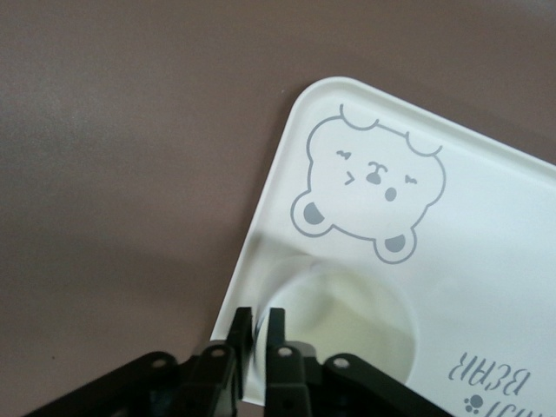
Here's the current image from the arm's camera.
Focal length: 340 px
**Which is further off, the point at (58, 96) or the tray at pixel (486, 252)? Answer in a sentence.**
Of the point at (58, 96) and the tray at pixel (486, 252), the one farther from the camera is the tray at pixel (486, 252).

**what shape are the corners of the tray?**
Rounded

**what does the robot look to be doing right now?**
The gripper seems to be grasping or releasing a round, clear cup-like item by its rim.

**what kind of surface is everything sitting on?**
It's a plain, smooth brown surface, likely a tabletop.

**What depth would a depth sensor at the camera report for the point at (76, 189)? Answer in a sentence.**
The estimated depth of the point at (76, 189) from the camera is 8.2in.

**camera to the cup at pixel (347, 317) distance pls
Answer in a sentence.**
Along the camera's viewing axis, the cup at pixel (347, 317) is 8.7in out.

